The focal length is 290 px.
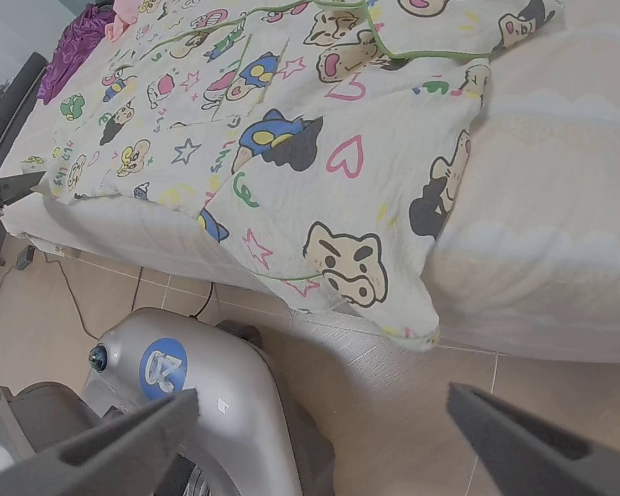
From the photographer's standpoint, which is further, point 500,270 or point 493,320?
point 493,320

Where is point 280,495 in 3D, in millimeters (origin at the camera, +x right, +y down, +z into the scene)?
(-34, 269, 250)

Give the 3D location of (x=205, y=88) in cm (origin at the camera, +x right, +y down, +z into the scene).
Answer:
(-8.8, -13.3, 21.4)

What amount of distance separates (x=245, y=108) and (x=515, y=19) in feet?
0.596

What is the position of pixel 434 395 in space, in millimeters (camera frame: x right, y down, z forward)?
(217, 259, 443)

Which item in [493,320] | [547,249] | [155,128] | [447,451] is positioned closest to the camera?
[547,249]

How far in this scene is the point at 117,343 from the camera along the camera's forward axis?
40.1 cm

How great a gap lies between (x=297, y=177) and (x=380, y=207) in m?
0.047

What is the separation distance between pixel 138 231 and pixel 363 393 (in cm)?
45.1

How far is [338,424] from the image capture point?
0.476 metres

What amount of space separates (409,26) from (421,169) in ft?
0.270

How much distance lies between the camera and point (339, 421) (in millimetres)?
478

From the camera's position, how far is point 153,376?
352mm

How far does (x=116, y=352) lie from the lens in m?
0.392

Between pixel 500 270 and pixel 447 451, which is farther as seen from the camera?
pixel 447 451

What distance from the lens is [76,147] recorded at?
306mm

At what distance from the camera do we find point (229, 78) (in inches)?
8.11

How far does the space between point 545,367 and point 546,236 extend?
46.7 cm

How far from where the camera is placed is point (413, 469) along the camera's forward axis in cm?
40.7

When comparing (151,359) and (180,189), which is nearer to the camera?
(180,189)

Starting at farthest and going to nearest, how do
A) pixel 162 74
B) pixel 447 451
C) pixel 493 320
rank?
pixel 447 451 > pixel 162 74 > pixel 493 320

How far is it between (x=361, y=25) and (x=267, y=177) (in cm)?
10.9

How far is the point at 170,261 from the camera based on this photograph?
0.298 metres
